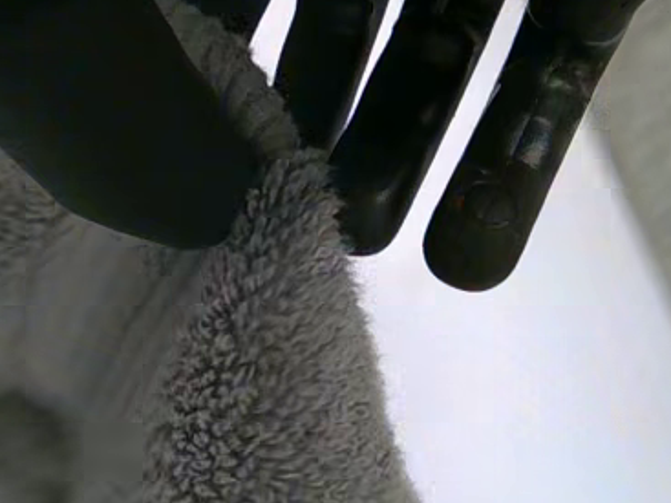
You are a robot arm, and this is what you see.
- What distance is the bare tabletop @ (571, 461) from the camera at? [millimetres]
- 440 mm
- distance from camera to the spot at pixel (582, 355)? [millimetres]
- 502 mm
- How far is the spot at pixel (575, 350) from where the picture was taken? [millimetres]
- 497 mm
- Check which of the spot at pixel (554, 302) and the spot at pixel (467, 300) is farther from the camera.
- The spot at pixel (554, 302)
